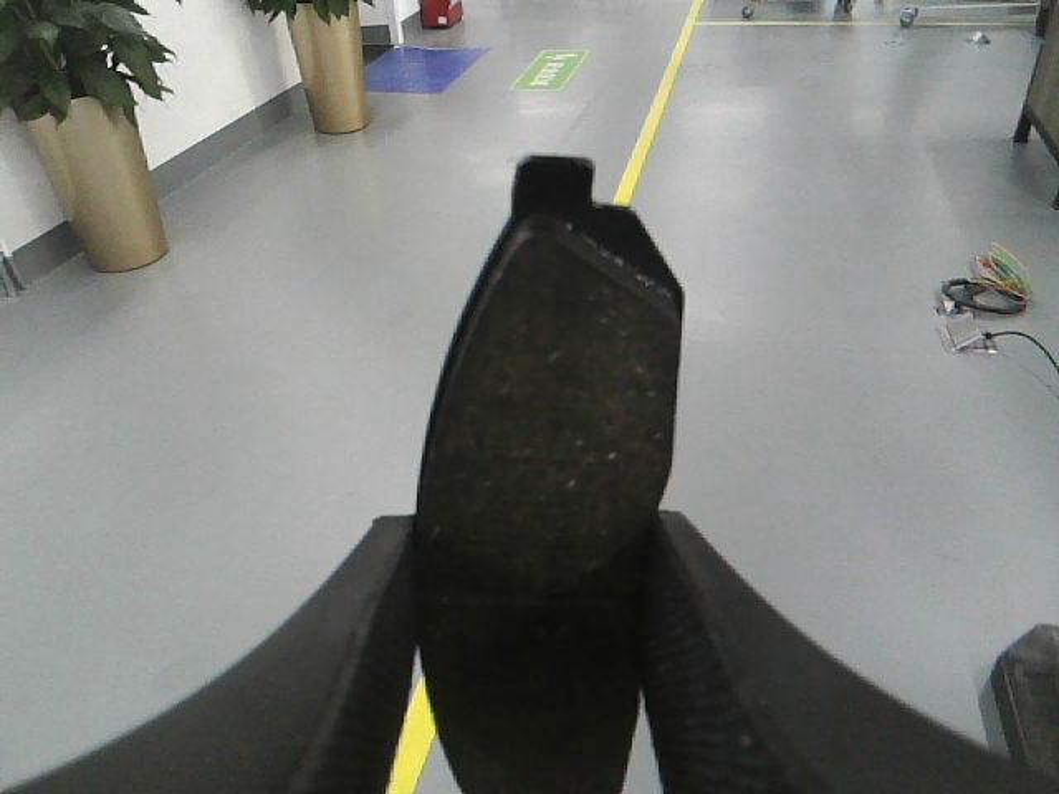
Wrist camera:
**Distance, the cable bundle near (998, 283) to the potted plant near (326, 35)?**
Roughly 264.8 cm.

